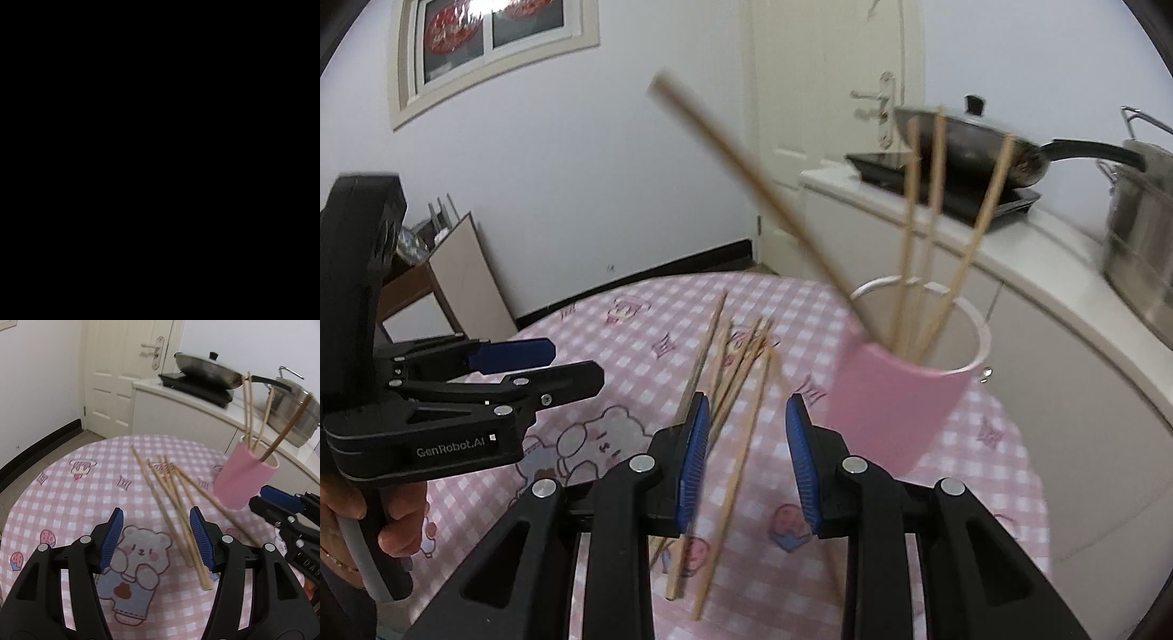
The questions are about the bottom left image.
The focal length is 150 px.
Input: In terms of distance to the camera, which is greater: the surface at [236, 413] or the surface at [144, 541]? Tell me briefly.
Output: the surface at [236, 413]
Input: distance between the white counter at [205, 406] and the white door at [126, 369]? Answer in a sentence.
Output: My estimate is 867 mm.
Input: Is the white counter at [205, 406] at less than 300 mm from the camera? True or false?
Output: false
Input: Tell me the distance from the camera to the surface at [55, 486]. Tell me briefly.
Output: Around 211 mm.
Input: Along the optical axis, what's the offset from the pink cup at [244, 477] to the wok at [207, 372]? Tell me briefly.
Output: Close to 222 mm.
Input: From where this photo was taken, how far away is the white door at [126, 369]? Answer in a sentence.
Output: That's 904 mm.
